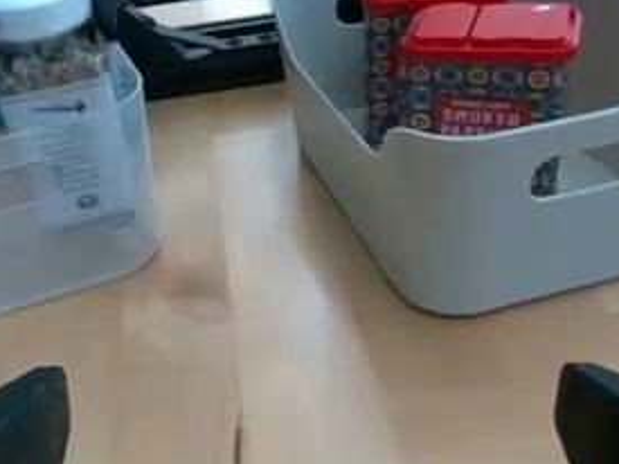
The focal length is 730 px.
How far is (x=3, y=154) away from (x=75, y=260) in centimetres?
6.0

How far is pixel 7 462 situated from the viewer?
7.9 centimetres

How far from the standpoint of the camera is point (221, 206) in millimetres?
369

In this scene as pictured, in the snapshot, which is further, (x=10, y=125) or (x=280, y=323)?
(x=280, y=323)

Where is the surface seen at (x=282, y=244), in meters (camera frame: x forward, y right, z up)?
(0.340, -0.013, -0.006)

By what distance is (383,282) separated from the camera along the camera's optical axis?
31.2 centimetres

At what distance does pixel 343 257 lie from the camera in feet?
1.074

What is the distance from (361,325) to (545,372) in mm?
70

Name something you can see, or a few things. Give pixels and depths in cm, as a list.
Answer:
- grey tray (539, 212): 26.4 cm

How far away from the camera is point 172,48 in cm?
46.9

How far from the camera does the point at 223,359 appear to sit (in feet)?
0.916

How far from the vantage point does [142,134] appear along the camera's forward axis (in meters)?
0.294

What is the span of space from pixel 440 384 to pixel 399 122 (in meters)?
0.119

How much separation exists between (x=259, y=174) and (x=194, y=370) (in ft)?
0.477

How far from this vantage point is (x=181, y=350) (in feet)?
0.932

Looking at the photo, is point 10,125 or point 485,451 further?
point 10,125

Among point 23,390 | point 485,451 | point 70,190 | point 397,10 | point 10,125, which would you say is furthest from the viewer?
point 397,10

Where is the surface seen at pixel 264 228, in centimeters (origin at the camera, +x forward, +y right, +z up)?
(35.1, -2.2, 0.1)
